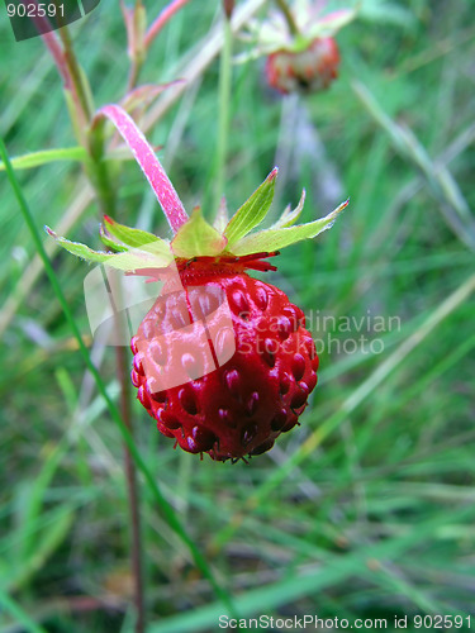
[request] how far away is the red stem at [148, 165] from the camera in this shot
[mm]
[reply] 50 millimetres
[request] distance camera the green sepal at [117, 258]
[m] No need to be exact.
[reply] 0.05 metres
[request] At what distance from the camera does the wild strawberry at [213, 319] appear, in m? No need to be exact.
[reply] 0.05 metres
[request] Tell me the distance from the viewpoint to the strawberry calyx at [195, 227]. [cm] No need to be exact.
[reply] 5 centimetres
